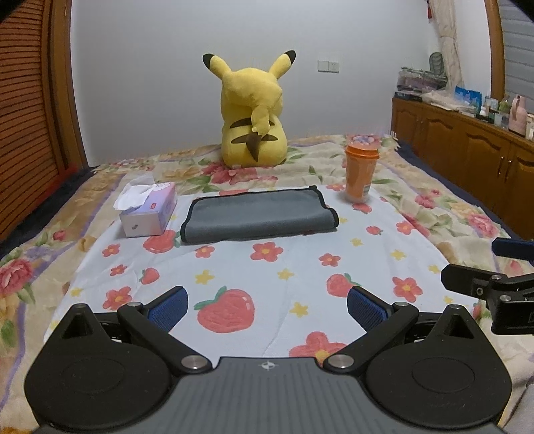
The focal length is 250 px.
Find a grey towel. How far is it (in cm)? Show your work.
Pixel: (279, 213)
Opposite edges: (184, 222), (328, 207)
Apparent size = √((328 - 184)² + (222 - 207)²) = 145 px
Actual size ≈ 30.9 cm
Distance from the camera = focal length · actual size / apparent size = 250 · 30.9 / 145 = 53.3 cm
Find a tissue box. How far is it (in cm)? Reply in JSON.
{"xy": [149, 219], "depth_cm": 45.4}
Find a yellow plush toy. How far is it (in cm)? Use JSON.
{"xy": [254, 139], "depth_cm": 75.6}
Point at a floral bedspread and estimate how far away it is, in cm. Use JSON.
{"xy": [395, 183], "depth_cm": 71.2}
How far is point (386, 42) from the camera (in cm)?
141.1
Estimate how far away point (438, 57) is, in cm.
132.9
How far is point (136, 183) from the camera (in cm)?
51.1
